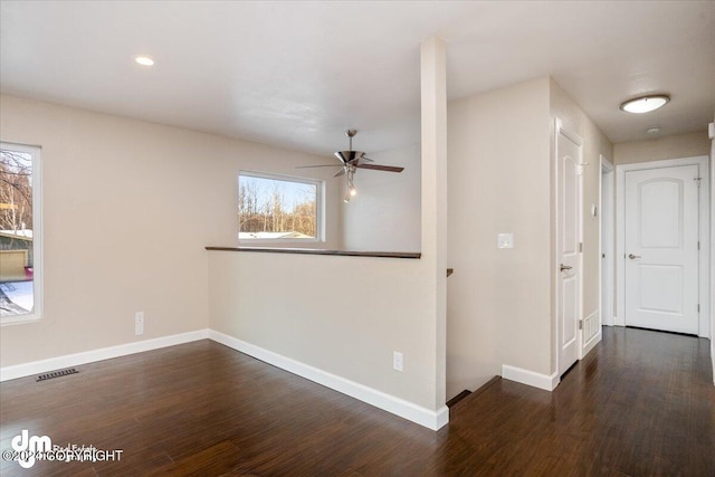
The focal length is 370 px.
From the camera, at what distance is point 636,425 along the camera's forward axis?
2293 mm

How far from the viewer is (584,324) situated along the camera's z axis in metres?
3.64

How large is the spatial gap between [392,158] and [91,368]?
13.8 feet

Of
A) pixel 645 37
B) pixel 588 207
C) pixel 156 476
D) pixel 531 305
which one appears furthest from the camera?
pixel 588 207

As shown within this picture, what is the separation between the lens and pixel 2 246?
124 inches

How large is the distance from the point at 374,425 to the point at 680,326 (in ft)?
13.9

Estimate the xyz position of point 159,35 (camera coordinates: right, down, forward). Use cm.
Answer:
(-119, -122, 224)

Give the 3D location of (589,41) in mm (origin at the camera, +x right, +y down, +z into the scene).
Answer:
(1445, -1226, 2320)

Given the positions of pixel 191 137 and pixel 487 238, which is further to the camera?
pixel 191 137

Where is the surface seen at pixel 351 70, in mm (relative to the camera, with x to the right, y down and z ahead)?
(-45, -1236, 2746)

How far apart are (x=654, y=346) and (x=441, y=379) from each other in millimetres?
3034

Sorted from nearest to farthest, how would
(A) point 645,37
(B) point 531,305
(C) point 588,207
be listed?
1. (A) point 645,37
2. (B) point 531,305
3. (C) point 588,207

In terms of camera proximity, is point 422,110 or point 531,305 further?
point 531,305

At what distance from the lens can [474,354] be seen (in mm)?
3195

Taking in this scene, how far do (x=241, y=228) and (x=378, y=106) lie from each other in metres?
2.41

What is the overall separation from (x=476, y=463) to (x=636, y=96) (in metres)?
3.24

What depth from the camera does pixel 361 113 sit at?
3.73 meters

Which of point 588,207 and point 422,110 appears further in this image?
point 588,207

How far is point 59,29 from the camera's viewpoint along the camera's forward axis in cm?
216

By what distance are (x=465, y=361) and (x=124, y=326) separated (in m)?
3.32

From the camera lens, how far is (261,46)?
238 cm

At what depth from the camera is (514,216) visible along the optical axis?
295cm

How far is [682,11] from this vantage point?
1.99 m
